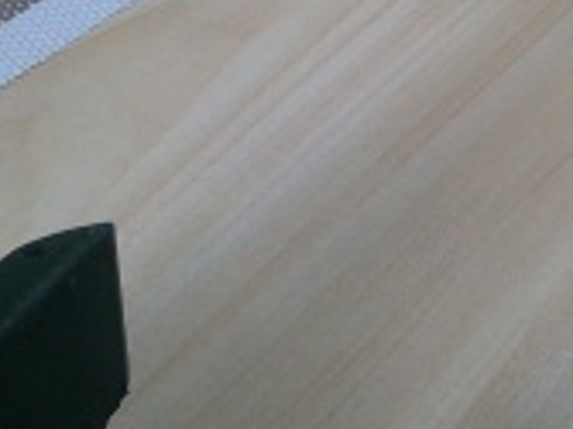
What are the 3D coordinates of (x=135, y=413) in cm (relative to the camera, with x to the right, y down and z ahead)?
(-2.7, 3.6, 13.9)

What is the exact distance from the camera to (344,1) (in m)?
0.182

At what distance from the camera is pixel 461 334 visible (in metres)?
0.144

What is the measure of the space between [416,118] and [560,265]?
46 millimetres

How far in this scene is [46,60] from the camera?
175 millimetres

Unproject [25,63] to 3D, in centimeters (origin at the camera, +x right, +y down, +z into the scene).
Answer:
(-5.8, -3.4, 17.4)

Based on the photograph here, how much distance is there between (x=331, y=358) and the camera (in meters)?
0.142

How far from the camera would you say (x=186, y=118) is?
0.167 metres

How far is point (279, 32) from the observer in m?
0.178

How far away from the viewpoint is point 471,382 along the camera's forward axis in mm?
139

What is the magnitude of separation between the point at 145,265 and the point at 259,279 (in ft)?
0.074

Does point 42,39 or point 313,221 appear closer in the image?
point 313,221

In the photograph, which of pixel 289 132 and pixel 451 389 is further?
pixel 289 132

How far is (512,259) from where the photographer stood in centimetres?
15.1

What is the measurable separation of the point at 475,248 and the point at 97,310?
0.293 ft

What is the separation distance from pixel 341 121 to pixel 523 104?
43 mm

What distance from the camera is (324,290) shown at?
0.149 metres

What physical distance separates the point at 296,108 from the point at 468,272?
0.053 metres

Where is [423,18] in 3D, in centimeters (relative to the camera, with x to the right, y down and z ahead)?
(3.4, -4.8, 18.0)

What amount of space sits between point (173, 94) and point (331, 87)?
35 mm
